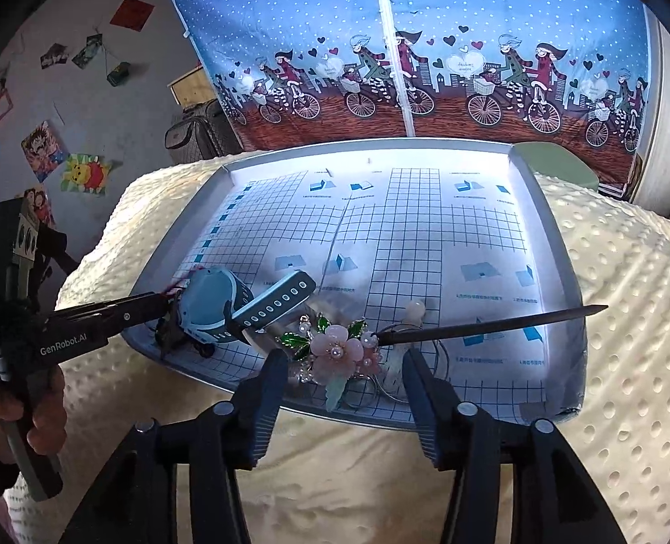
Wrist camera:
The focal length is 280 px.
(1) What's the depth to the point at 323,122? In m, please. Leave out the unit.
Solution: 0.840
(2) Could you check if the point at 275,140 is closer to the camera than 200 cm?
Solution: Yep
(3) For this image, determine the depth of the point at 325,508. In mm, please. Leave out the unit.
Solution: 112
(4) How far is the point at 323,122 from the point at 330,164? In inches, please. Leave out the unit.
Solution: 26.6
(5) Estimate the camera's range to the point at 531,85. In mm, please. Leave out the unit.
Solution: 434
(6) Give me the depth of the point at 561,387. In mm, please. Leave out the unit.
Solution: 100
